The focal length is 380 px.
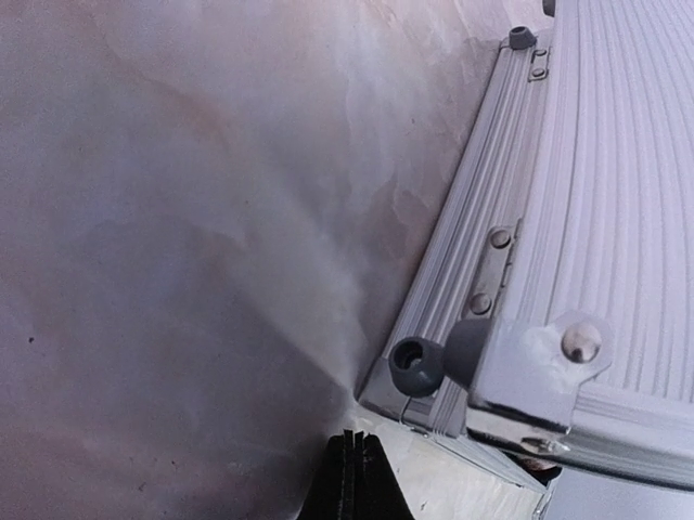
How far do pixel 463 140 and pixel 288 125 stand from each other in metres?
0.088

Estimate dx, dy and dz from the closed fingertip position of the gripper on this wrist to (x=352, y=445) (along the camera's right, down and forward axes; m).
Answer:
(0.000, -0.003, -0.004)

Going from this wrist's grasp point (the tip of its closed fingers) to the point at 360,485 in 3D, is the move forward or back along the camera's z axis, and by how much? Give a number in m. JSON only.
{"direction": "back", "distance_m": 0.023}

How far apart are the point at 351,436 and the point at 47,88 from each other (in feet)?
0.332

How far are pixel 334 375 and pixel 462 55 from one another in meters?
0.137

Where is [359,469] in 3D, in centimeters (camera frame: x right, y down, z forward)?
(0.3, 4.8, 7.9)

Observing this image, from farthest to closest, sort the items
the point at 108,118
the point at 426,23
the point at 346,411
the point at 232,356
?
1. the point at 426,23
2. the point at 346,411
3. the point at 232,356
4. the point at 108,118

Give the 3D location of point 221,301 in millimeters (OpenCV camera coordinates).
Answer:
(-24, 8, 71)

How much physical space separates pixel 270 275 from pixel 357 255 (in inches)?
1.08

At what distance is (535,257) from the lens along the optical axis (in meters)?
0.060

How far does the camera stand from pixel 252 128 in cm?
7.3

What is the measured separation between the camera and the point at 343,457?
0.259ft

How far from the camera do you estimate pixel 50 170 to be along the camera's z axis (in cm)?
4.6

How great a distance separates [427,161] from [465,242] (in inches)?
1.18

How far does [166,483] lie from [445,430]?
0.062 m

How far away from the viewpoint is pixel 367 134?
99 millimetres

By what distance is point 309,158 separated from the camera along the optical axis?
0.085 metres

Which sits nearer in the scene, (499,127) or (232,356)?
(232,356)

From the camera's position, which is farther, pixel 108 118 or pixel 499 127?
pixel 499 127

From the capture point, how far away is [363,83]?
9.8 centimetres

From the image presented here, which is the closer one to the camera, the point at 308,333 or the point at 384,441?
the point at 308,333

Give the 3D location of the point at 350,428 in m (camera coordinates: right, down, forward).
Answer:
(0.001, 0.047, 0.100)

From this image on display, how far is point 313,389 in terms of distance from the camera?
0.293 ft

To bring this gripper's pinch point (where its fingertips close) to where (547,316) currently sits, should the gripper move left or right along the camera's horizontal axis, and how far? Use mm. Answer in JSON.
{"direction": "right", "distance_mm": 30}

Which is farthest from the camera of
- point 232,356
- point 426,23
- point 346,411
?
point 426,23

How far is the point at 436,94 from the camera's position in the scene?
0.414 feet

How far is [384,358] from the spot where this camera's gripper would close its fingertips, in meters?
0.027
